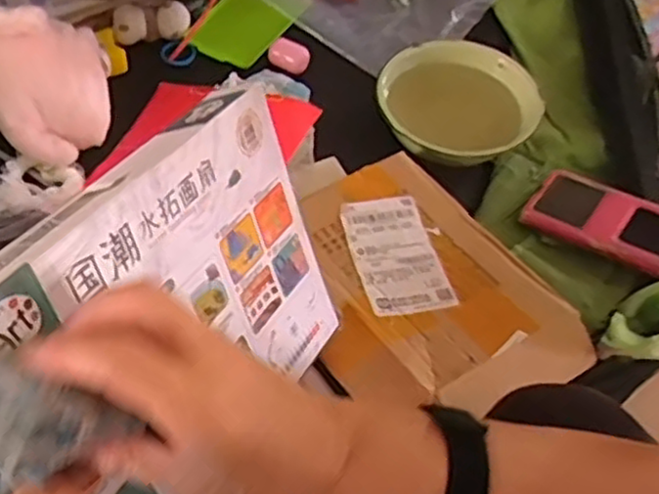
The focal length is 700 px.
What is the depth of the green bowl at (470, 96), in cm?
75.0
